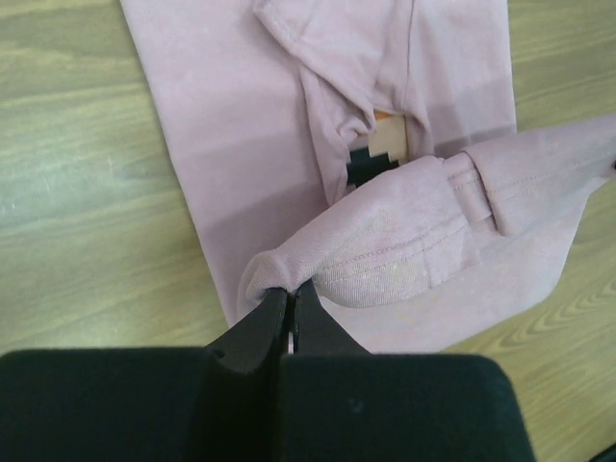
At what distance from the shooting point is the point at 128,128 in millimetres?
194

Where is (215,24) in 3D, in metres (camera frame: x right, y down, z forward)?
(-0.050, -0.111, 0.196)

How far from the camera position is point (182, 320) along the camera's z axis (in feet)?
0.726

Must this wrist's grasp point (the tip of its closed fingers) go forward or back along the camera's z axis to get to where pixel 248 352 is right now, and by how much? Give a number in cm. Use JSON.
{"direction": "back", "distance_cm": 7.4}

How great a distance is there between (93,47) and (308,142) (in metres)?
0.119

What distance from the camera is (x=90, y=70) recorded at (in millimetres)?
183

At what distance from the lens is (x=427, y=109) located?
0.251 meters

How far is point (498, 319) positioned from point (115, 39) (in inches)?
11.52

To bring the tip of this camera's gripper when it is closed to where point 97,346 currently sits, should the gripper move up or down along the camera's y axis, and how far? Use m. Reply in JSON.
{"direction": "down", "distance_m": 0.043}

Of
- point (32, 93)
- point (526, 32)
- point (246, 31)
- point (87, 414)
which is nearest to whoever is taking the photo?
point (87, 414)

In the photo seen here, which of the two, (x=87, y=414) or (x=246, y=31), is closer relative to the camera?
(x=87, y=414)

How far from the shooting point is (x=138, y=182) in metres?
0.200

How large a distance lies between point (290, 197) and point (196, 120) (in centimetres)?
6.7

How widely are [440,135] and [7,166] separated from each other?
0.250 metres

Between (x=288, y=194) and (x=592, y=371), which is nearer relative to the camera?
(x=288, y=194)

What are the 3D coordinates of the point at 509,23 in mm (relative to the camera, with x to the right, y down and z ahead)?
(139, -148, 261)

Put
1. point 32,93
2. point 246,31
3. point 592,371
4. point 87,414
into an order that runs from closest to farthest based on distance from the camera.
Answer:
1. point 87,414
2. point 32,93
3. point 246,31
4. point 592,371

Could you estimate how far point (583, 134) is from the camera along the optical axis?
0.197 meters

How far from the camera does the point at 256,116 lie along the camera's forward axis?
0.690ft

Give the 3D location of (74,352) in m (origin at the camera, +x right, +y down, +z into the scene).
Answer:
(-0.021, 0.011, 0.034)

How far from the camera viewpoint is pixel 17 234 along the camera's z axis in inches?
7.29

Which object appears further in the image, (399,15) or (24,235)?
(399,15)

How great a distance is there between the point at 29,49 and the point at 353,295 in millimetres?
187

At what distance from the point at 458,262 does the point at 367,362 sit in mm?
164

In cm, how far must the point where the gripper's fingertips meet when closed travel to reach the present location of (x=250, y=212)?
8.3

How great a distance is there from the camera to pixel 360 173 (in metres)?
0.238

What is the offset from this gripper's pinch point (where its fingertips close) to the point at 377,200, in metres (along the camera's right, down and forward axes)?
(0.035, -0.034, 0.012)
